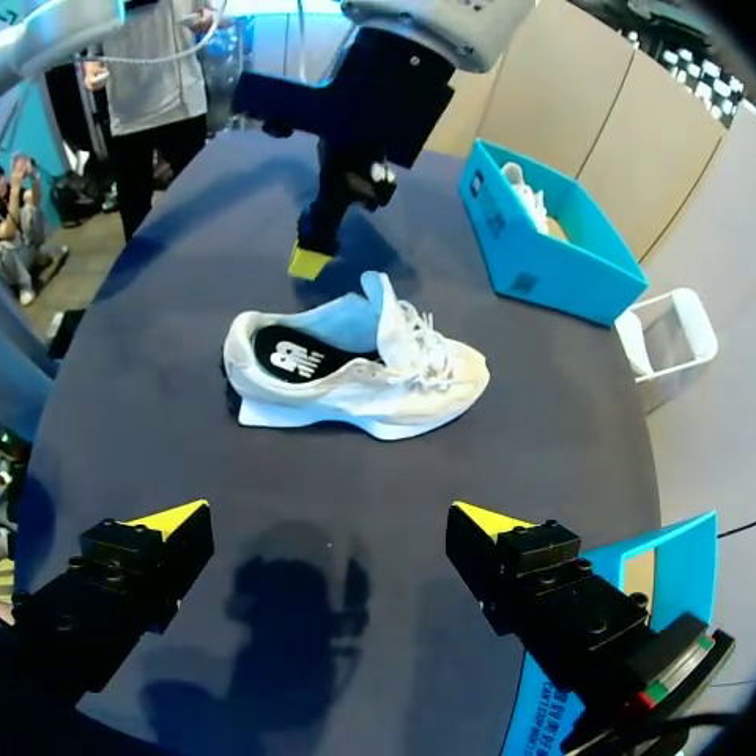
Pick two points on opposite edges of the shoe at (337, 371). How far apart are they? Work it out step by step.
Actual size ≈ 22.0 cm
Endpoints: (241, 403), (443, 337)
Size in pixels = √((443 - 241)² + (403 - 337)²) = 213 px
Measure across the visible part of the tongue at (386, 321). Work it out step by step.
Actual size ≈ 9.3 cm
Endpoints: (364, 273), (409, 370)
Size in pixels = √((409 - 364)² + (370 - 273)²) = 107 px
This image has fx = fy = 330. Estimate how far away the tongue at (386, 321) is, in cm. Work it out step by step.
Depth = focal length · actual size / size in pixels = 330 · 9.3 / 107 = 28.7 cm
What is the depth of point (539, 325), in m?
0.465
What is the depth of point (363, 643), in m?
0.258
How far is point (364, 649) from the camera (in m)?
0.255
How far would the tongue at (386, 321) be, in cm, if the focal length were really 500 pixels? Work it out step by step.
Depth = focal length · actual size / size in pixels = 500 · 9.3 / 107 = 43.5 cm
